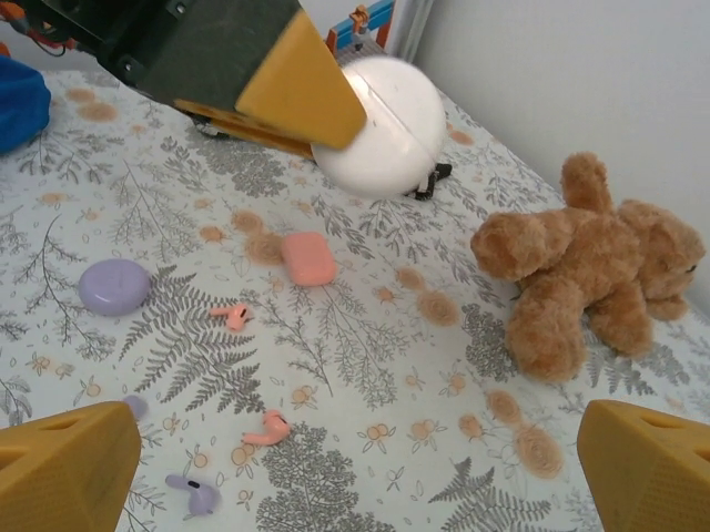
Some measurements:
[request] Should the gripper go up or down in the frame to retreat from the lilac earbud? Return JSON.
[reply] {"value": "up"}
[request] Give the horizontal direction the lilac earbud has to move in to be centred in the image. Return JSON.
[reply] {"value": "right"}
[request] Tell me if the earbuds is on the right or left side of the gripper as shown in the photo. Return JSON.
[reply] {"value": "left"}
